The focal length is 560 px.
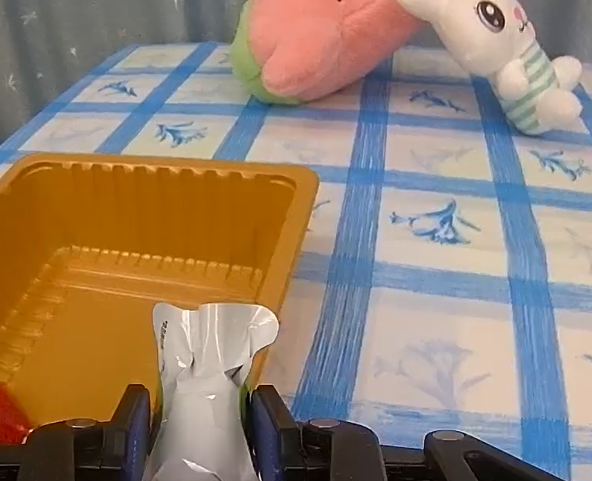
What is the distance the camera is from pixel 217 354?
0.469 ft

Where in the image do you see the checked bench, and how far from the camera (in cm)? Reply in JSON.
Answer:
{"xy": [468, 209], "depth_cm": 40.6}

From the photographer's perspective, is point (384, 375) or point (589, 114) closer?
point (384, 375)

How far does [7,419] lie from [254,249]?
184 mm

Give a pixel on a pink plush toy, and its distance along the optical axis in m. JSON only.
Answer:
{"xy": [322, 43], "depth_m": 0.469}

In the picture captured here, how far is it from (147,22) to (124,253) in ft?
1.683

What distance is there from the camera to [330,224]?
39.6cm

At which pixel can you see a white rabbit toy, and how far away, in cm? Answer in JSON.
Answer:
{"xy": [496, 35], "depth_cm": 43.6}

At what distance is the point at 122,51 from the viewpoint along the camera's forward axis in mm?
727

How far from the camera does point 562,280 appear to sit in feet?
1.132

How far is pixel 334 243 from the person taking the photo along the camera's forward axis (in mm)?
381

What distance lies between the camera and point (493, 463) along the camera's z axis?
0.273 ft

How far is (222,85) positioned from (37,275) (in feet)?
1.070

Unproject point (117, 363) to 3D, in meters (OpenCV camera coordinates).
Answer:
(-0.100, 0.070, 0.304)

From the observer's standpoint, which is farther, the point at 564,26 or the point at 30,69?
the point at 30,69

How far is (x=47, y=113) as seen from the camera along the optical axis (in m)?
0.575

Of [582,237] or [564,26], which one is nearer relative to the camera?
[582,237]

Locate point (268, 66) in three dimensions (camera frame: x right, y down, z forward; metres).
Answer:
(-0.020, -0.148, 0.468)

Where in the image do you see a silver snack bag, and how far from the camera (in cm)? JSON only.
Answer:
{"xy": [209, 404], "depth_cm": 12.7}

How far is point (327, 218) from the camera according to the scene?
1.312ft

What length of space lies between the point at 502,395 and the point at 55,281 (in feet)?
0.949
